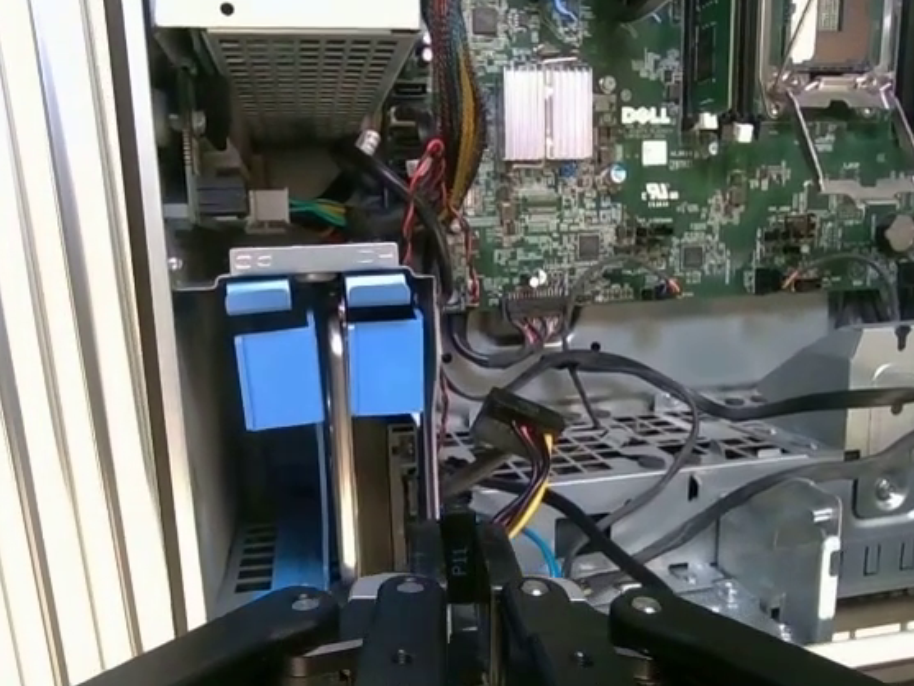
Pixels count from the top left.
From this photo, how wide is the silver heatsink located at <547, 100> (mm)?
44
